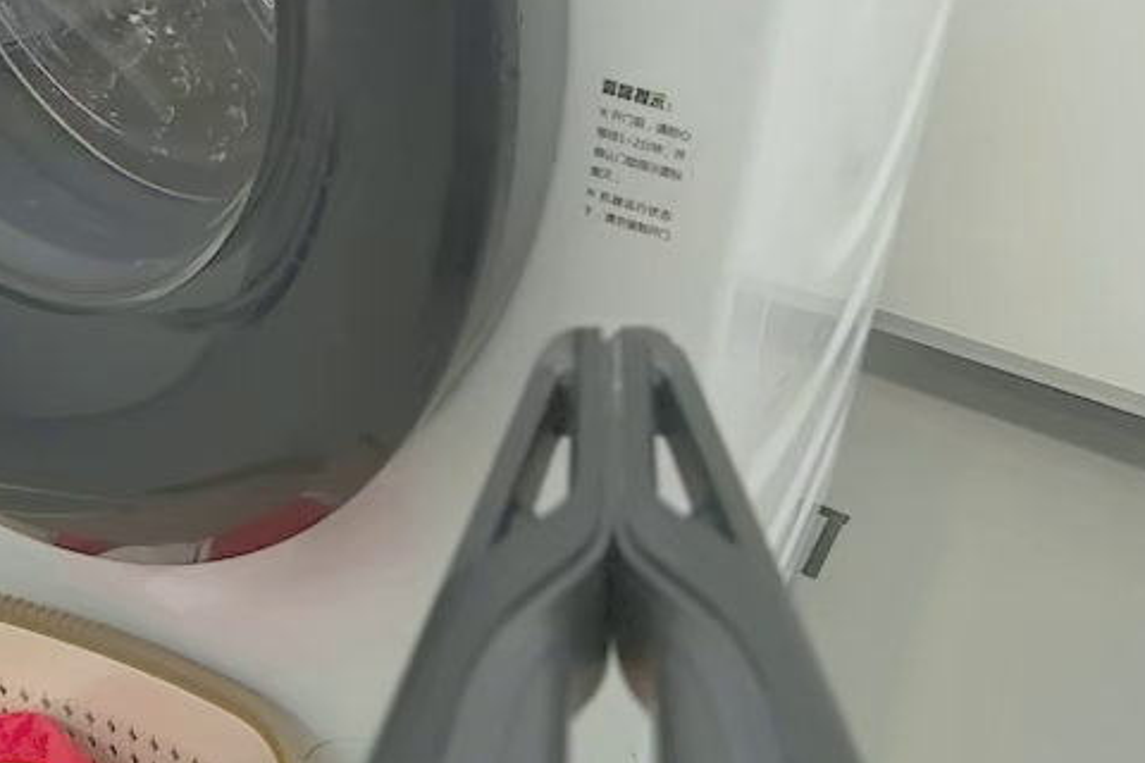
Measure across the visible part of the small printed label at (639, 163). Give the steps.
True size ≈ 4.4 cm
Opposite edges: (628, 232), (652, 88)
Size in pixels = √((652 - 628)² + (232 - 88)²) = 146 px
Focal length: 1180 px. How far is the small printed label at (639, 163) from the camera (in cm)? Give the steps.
Distance from the camera = focal length · true size / size in pixels = 1180 · 4.4 / 146 = 35.6 cm
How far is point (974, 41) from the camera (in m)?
0.864
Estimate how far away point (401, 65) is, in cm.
32.7
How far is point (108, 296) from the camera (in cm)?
45.9
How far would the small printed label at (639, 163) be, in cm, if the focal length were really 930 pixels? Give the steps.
Distance from the camera = focal length · true size / size in pixels = 930 · 4.4 / 146 = 28.0 cm
